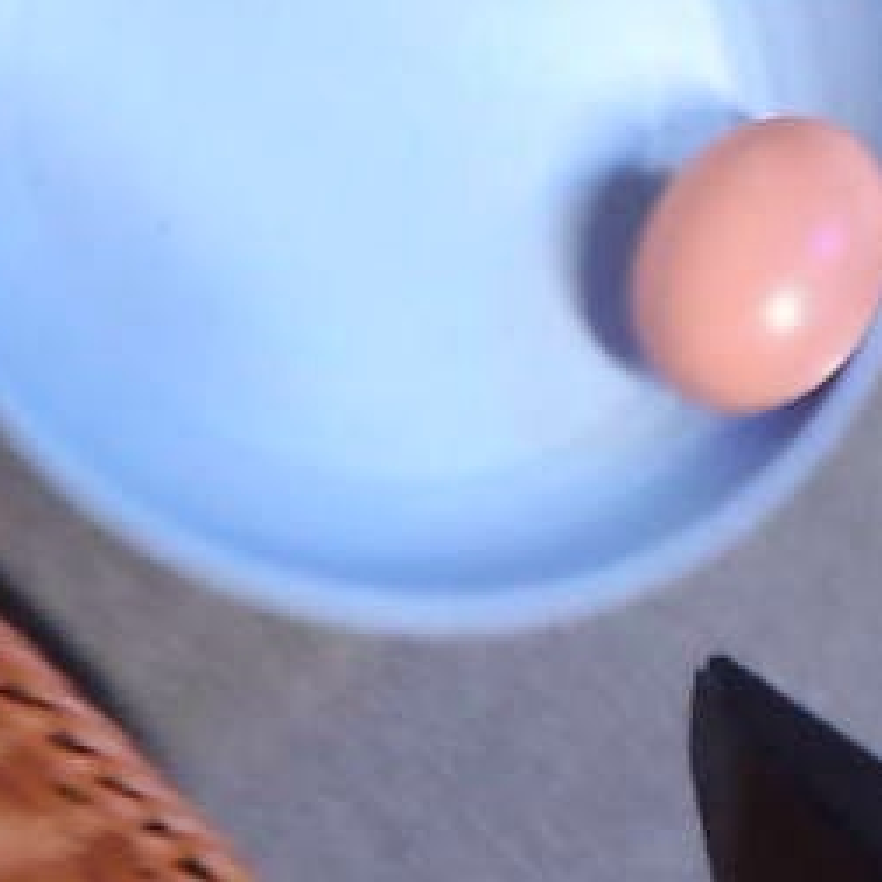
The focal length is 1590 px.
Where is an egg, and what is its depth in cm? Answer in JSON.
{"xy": [768, 239], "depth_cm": 28.3}
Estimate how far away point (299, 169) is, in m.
0.31
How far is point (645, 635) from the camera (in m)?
0.36
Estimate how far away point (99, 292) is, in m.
0.30
